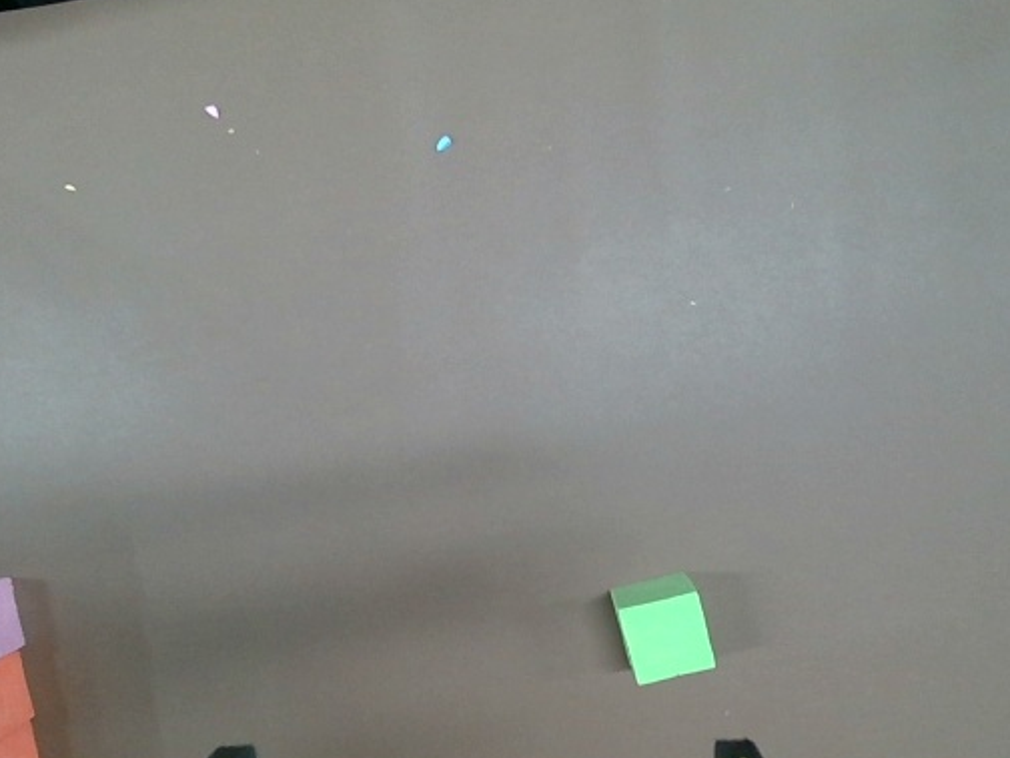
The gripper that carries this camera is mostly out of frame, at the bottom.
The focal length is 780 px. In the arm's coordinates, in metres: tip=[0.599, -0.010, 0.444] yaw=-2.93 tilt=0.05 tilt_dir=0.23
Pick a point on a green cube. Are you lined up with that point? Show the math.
Green cube: at (662, 616)
Where the gripper would land: (550, 479)
Offset right in the image: about 0.081 m
Offset up in the image: about -0.094 m
Image right, in the arm's axes = (cos(yaw), sin(yaw)) = (cos(-2.93), sin(-2.93)) = (-0.978, -0.210)
Image up, in the arm's axes = (-sin(yaw), cos(yaw)) = (0.210, -0.978)
Move = offset right * image right + offset up * image up = 0.081 * (-0.978, -0.210) + (-0.094) * (0.210, -0.978) = (-0.099, 0.075) m
Goal = tip + move = (0.599, -0.010) + (-0.099, 0.075) = (0.500, 0.065) m
Distance to move = sqrt((-0.099)^2 + 0.075^2) = 0.124 m
Lined up (within 0.02 m)? 0.124 >= 0.02, so no
